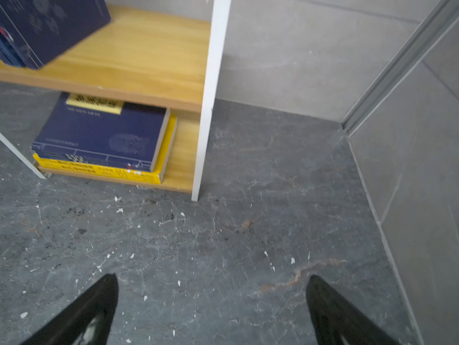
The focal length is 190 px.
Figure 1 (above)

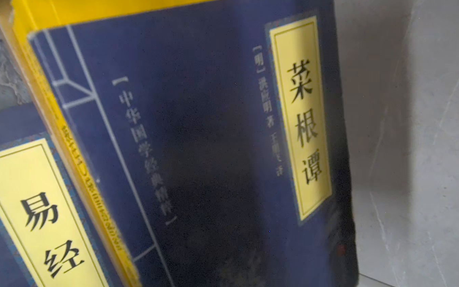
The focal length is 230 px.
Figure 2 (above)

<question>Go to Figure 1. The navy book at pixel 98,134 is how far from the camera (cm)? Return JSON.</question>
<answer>{"value_cm": 29.4}</answer>
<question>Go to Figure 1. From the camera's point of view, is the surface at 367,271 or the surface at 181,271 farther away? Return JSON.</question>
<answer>{"value": "surface at 367,271"}</answer>
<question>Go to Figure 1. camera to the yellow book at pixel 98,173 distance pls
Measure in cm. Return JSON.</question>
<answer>{"value_cm": 30.8}</answer>
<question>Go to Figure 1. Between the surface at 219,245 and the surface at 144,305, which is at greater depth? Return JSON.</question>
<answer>{"value": "surface at 219,245"}</answer>
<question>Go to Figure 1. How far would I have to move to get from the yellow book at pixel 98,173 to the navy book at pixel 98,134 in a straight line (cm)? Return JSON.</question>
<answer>{"value_cm": 6.1}</answer>
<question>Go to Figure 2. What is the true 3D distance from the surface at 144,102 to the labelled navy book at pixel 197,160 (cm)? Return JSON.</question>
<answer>{"value_cm": 2.8}</answer>
